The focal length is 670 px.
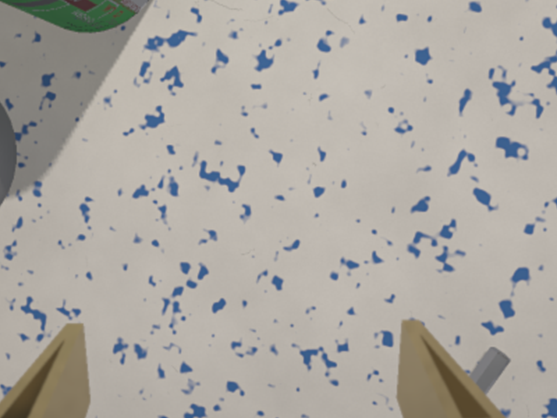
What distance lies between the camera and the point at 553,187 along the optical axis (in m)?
0.287

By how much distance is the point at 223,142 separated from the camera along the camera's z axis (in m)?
0.306

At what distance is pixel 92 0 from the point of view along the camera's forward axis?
26.5 cm

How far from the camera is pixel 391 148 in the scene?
29.5cm

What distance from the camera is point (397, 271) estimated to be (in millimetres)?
299

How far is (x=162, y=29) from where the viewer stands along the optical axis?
30.7 cm

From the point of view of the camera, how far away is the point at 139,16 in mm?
308
